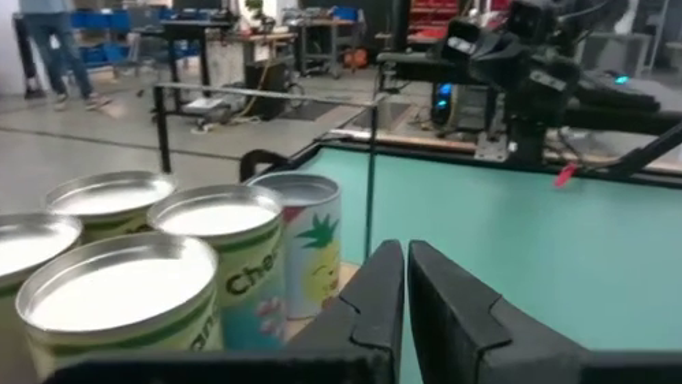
1. Assess if pixel (265, 222) is at a larger distance from the camera than pixel (181, 323).
Yep.
2. Relative to the camera, is pixel (133, 179) nearer than pixel (168, 324)?
Nope.
3. From the camera, how far is pixel (656, 103) in cm? Number only.
94
4. I'd like the distance from the camera to pixel (576, 118). In cm, please. Number only.
102
5. How far is it from pixel (168, 324) over to pixel (499, 43) in cm? Number only.
52
6. Pixel (499, 43) — depth in cm? Number only.
54
